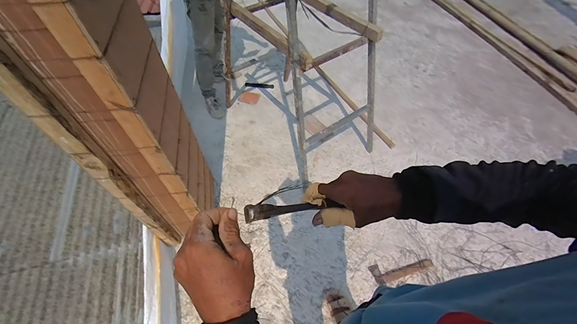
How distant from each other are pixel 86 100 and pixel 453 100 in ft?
7.592

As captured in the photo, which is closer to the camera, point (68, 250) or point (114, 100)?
point (114, 100)

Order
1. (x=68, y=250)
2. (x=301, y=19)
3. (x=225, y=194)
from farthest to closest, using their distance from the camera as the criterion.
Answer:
1. (x=301, y=19)
2. (x=68, y=250)
3. (x=225, y=194)

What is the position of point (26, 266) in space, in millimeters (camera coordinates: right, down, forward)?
(-1868, 744, 1868)

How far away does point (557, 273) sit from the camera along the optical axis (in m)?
0.237

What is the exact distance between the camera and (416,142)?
179.3 centimetres

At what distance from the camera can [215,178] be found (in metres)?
1.656

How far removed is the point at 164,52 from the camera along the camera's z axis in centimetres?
189.8

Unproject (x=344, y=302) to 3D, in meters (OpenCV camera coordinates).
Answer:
(0.256, 0.649, 1.204)

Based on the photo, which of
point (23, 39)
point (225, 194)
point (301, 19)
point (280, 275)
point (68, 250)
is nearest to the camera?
point (23, 39)

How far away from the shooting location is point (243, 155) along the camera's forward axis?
176.8cm

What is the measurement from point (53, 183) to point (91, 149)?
199.1 centimetres

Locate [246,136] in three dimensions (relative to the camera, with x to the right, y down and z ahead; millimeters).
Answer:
(-292, -180, 1839)

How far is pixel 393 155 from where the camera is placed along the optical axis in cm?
172.7

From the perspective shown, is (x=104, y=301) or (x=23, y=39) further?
(x=104, y=301)

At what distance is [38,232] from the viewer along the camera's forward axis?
1.993m

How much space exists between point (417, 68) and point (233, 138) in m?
1.722

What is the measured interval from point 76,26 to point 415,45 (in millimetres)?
2655

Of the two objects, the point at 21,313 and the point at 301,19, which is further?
the point at 301,19

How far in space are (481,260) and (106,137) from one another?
1.750 meters

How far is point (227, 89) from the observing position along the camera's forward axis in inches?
73.80

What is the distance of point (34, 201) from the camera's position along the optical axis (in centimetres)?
213.6

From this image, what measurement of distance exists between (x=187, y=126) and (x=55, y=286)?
163.9 cm
